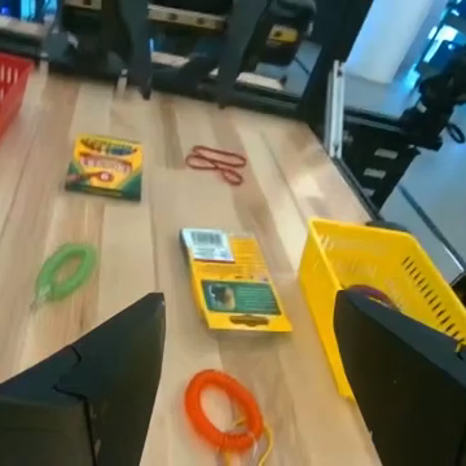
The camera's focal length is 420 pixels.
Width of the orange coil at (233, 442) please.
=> About 5.4 cm.
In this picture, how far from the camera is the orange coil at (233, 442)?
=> About 24.8 cm.
